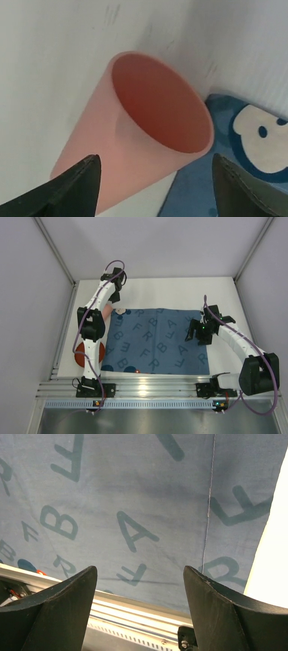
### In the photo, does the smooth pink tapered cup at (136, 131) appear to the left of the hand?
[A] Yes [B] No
A

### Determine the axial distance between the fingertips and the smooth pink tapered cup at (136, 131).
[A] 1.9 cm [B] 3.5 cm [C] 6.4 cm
A

